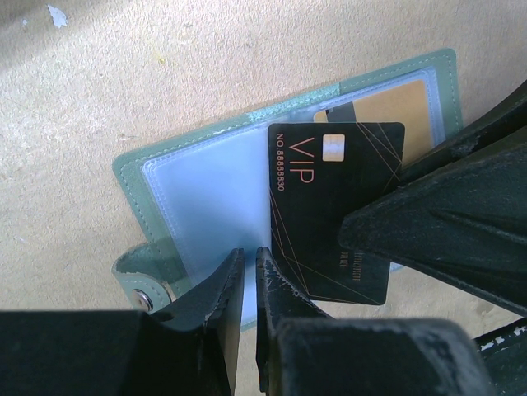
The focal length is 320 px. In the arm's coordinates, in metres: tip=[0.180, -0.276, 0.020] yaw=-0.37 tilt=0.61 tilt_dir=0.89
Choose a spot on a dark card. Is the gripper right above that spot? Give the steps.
Dark card: at (320, 199)
Spot straight below the gripper: (247, 248)
Offset right in the picture ~ 0.030 m
Offset up in the picture ~ 0.027 m
Picture right, in the arm's axes = (cos(yaw), sin(yaw)) = (cos(-0.37), sin(-0.37)) = (0.932, -0.362)
Picture up, in the arm's axes = (-sin(yaw), cos(yaw)) = (0.362, 0.932)
Move = offset right * picture right + offset up * picture up = 0.030 * (0.932, -0.362) + 0.027 * (0.362, 0.932) = (0.038, 0.014) m
New position = tip + move = (0.180, -0.276) + (0.038, 0.014) = (0.218, -0.262) m
Distance to move = sqrt(0.038**2 + 0.014**2) = 0.040 m
Lined up (within 0.02 m)? 0.040 >= 0.02, so no
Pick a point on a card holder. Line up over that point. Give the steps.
Card holder: at (185, 193)
Spot straight below the gripper: (247, 248)
Offset right in the picture ~ -0.028 m
Offset up in the picture ~ 0.030 m
Picture right, in the arm's axes = (cos(yaw), sin(yaw)) = (cos(-0.37), sin(-0.37)) = (0.932, -0.362)
Picture up, in the arm's axes = (-sin(yaw), cos(yaw)) = (0.362, 0.932)
Move = offset right * picture right + offset up * picture up = -0.028 * (0.932, -0.362) + 0.030 * (0.362, 0.932) = (-0.015, 0.038) m
New position = tip + move = (0.180, -0.276) + (-0.015, 0.038) = (0.165, -0.238) m
Distance to move = sqrt((-0.015)**2 + 0.038**2) = 0.041 m
Lined up before moving (within 0.02 m)? 0.041 >= 0.02, so no
